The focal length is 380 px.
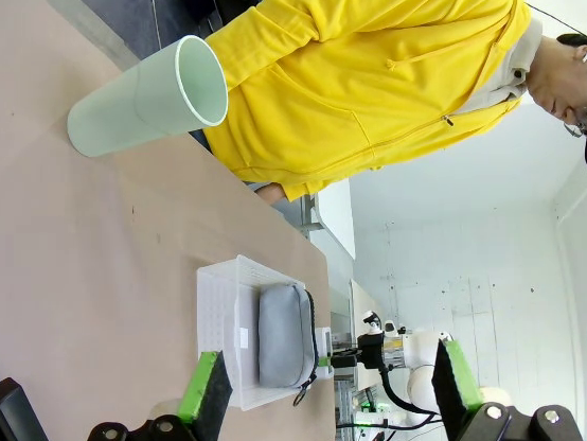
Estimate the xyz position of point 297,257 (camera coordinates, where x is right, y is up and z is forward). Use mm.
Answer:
(9, -92, 971)

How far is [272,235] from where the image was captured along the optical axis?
0.843 metres

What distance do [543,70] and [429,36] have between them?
0.785ft

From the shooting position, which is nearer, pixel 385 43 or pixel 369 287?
pixel 385 43

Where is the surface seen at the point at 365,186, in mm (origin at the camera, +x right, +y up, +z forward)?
(548, 267, 2911)

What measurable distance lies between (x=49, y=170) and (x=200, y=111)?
0.535 ft

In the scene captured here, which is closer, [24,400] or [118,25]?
[24,400]

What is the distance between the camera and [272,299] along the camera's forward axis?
0.641 m

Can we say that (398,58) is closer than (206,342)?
No

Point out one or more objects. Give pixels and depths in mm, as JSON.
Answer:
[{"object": "stapler", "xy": [15, 436], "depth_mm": 185}, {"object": "cup", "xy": [142, 96], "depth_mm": 305}]

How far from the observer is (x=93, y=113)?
1.080ft

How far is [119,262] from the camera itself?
401 millimetres

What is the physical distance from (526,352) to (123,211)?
329.4cm

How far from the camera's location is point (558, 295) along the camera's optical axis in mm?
2684

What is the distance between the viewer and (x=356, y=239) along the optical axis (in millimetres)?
3524

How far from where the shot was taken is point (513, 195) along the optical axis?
9.393 feet

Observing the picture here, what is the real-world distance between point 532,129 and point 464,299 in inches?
61.18

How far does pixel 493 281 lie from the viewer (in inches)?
116.61
